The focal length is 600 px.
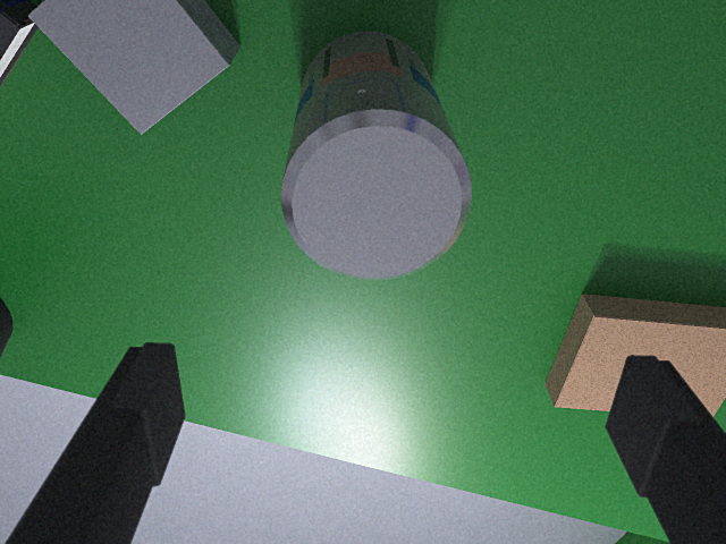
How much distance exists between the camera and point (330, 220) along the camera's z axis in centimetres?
20.6

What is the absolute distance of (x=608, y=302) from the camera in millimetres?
374

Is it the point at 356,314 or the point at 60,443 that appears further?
the point at 60,443

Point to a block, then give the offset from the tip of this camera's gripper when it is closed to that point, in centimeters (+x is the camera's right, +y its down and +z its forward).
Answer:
(140, 50), offset (-10.4, -12.0, 12.8)

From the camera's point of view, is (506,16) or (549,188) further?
(549,188)

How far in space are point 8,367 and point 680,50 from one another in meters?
0.444

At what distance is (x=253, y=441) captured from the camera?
1487mm

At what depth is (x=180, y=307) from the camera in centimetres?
37.7

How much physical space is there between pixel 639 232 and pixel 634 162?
47mm

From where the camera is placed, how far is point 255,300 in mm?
375

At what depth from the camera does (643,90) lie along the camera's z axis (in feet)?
1.009

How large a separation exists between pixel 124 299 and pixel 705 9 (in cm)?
35.4

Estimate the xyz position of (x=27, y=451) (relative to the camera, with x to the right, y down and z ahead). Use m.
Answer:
(-0.833, 0.447, 1.486)

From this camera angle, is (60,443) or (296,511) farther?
(296,511)

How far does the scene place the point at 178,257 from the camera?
356 millimetres

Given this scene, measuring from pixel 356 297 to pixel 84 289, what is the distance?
0.167m

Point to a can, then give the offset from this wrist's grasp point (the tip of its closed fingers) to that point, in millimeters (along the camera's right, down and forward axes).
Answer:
(373, 162), offset (-4, -60, 66)

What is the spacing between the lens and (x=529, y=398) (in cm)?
42.9

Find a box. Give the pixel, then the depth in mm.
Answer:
(638, 332), 367 mm

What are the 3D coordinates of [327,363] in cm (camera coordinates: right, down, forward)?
(-2.4, 6.2, 40.6)
